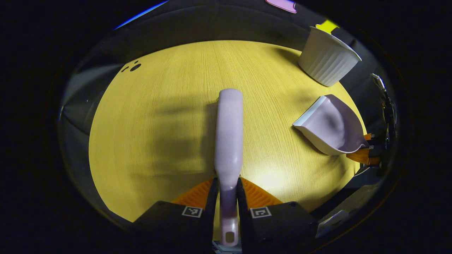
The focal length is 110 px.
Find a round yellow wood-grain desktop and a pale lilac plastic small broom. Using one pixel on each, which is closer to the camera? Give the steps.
Round yellow wood-grain desktop: pixel (159, 141), depth ≈ 17.5 cm
Pale lilac plastic small broom: pixel (229, 141), depth ≈ 11.1 cm
Compare the depths: 11.1 < 17.5
Closer: pale lilac plastic small broom
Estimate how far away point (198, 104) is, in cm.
20.4
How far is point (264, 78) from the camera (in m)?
0.240
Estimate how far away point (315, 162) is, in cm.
17.2
